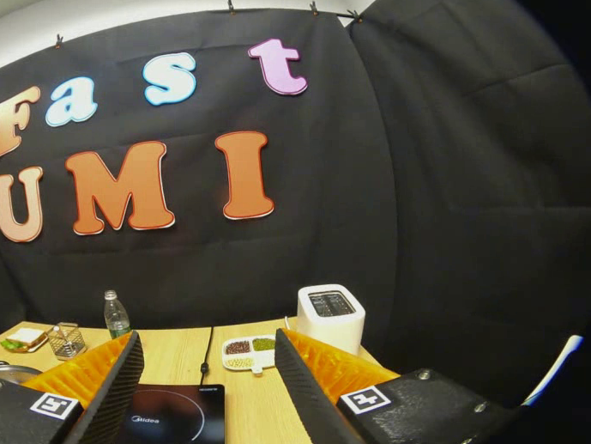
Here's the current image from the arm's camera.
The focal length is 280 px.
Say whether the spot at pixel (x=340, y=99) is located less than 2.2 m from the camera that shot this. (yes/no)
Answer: Yes
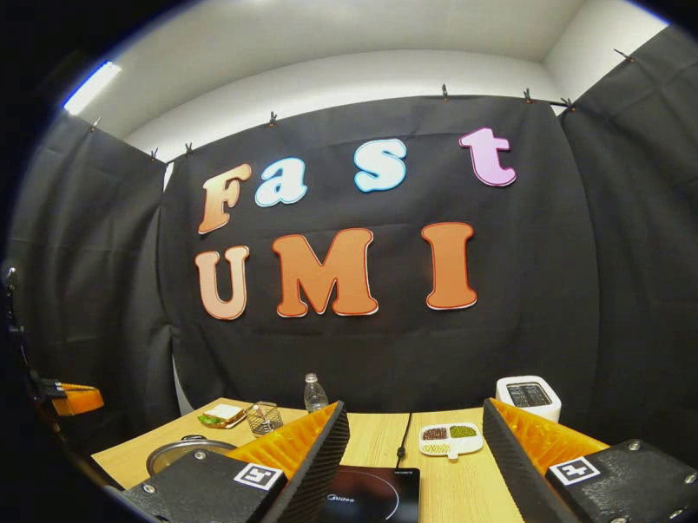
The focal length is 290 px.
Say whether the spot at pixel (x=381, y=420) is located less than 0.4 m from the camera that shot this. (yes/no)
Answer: No
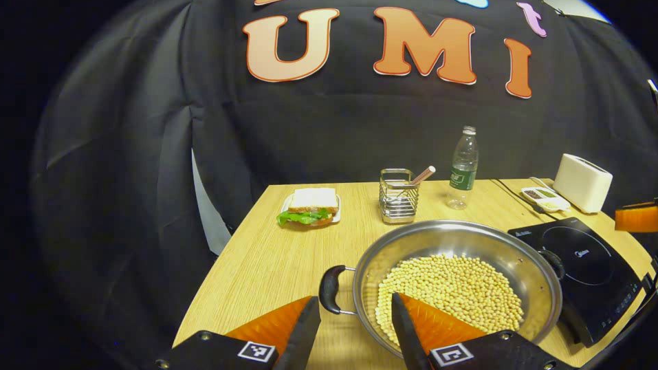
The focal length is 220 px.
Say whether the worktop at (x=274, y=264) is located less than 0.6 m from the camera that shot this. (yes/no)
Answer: Yes
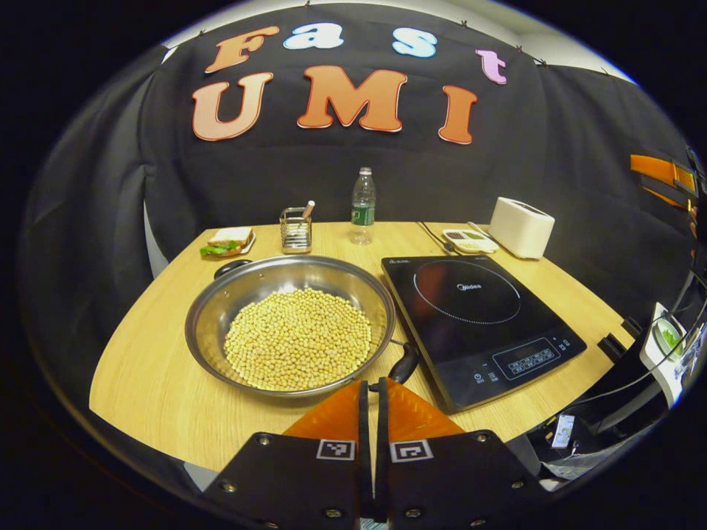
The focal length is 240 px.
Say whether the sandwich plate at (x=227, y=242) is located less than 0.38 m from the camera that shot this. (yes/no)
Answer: No
